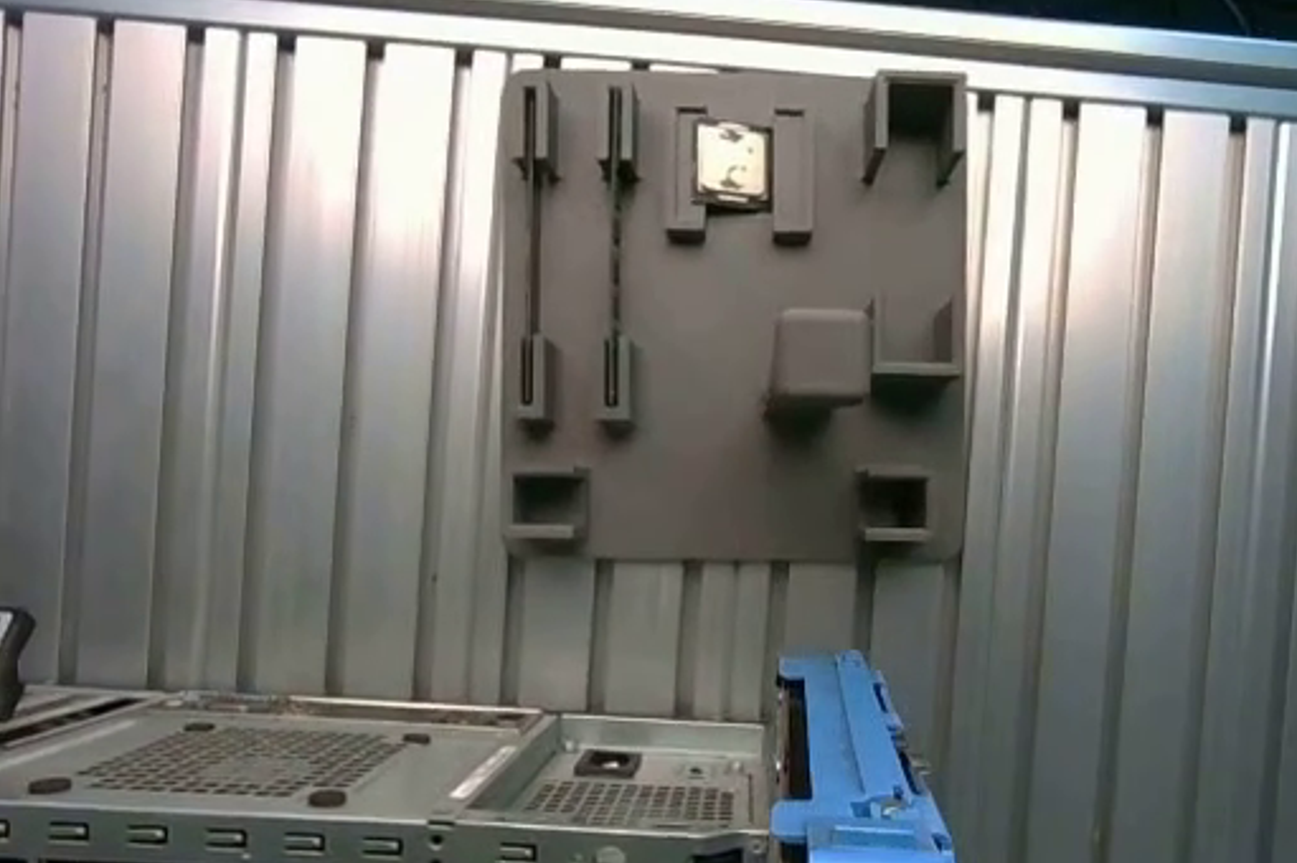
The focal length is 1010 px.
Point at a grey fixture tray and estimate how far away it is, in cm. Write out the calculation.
Location: (734, 298)
Opposite edges: (734, 74), (734, 559)
Span in pixels = 559 - 74 = 485 px
True span: about 21.5 cm
Depth = focal length * true span / span in pixels = 1010 * 21.5 / 485 = 44.8 cm
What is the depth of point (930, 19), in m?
0.454
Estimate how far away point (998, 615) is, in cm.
45.8
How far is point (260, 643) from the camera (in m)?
0.448
